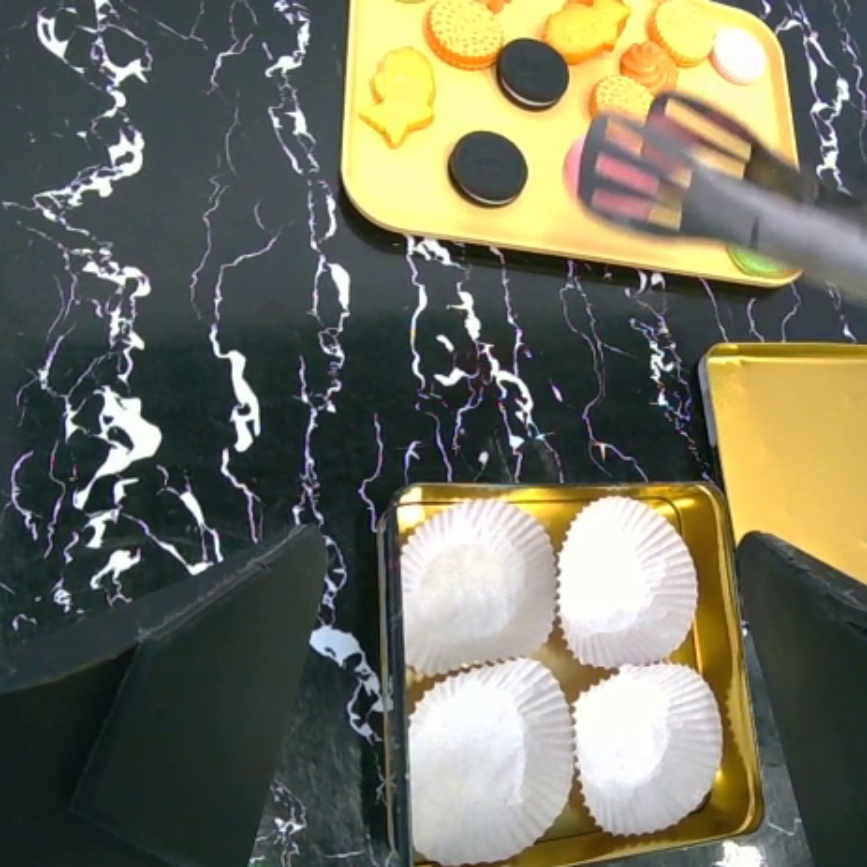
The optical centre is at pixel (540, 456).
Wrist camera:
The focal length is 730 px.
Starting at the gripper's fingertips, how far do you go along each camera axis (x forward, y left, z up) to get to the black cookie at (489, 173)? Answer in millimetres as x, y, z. (278, 28, 186)
